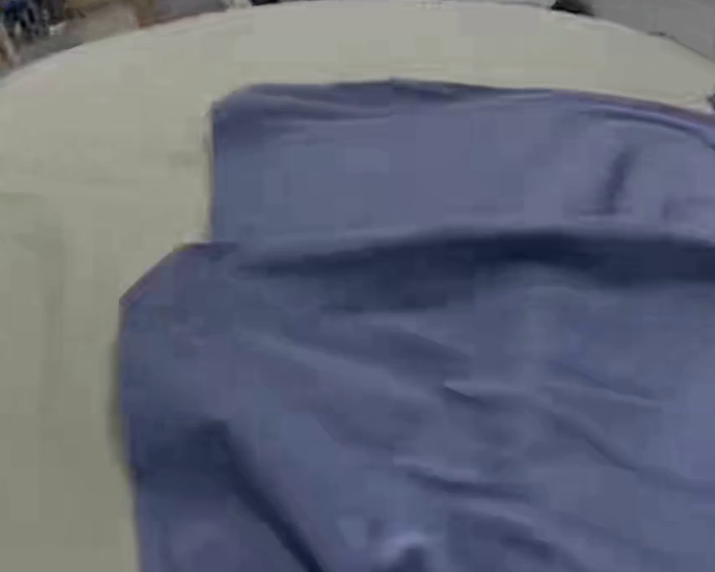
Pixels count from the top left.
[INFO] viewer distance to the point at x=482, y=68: 424 millimeters
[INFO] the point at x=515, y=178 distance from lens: 237 millimeters
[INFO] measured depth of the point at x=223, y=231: 209 millimeters
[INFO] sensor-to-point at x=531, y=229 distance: 204 millimeters
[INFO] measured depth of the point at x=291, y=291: 180 millimeters
